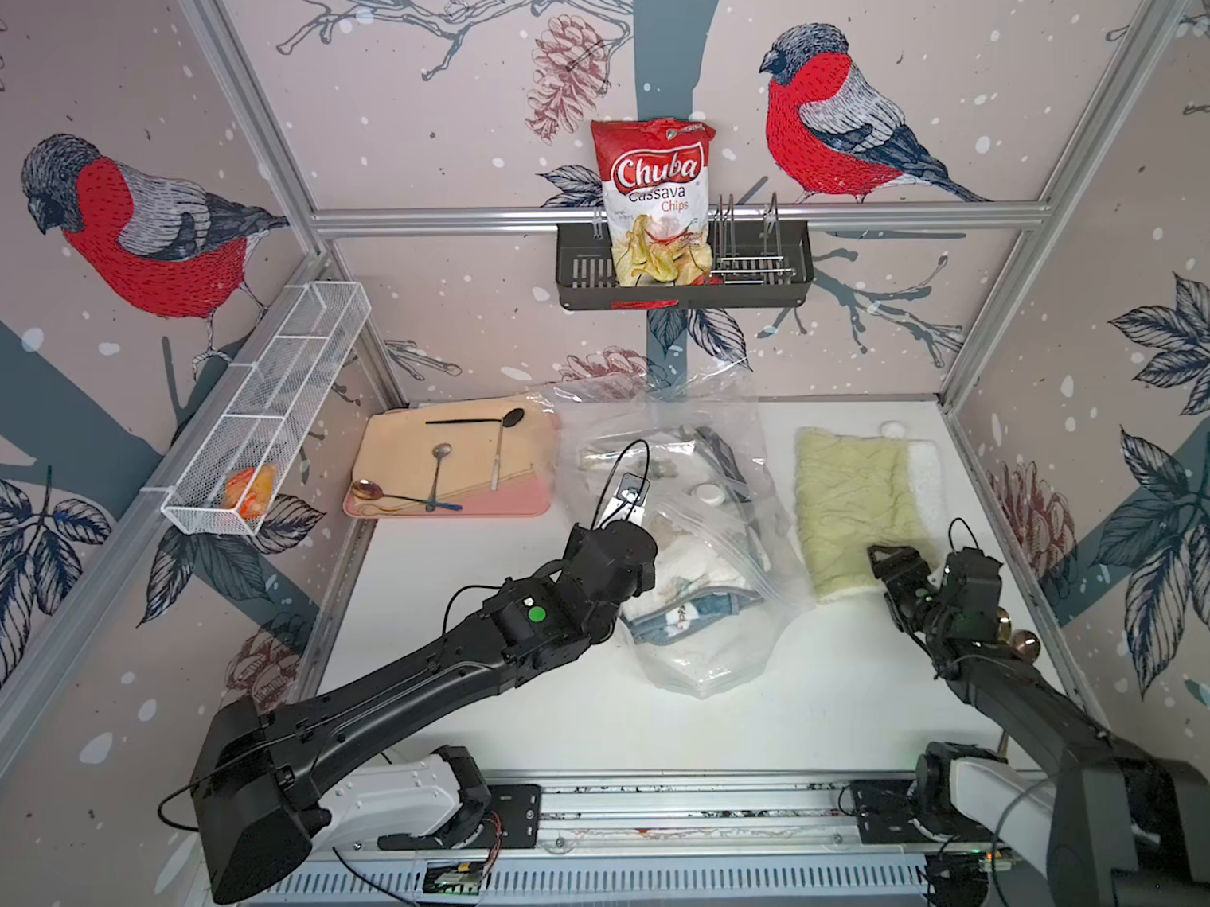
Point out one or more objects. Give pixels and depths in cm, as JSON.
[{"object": "red Chuba chips bag", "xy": [656, 172], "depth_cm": 83.1}, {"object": "silver white-handled spoon", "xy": [510, 419], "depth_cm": 119.4}, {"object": "beige wooden cutting board", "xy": [432, 451], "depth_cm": 115.0}, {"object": "orange item in basket", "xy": [259, 495], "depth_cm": 67.9}, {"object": "black spoon", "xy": [514, 416], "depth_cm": 119.4}, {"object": "small silver spoon", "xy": [441, 450], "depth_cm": 115.4}]
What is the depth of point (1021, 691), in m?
0.555
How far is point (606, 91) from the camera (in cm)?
84.2
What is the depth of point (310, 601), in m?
0.968
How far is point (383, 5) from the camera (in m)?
0.747
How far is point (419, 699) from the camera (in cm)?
45.6
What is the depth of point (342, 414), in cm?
111.0
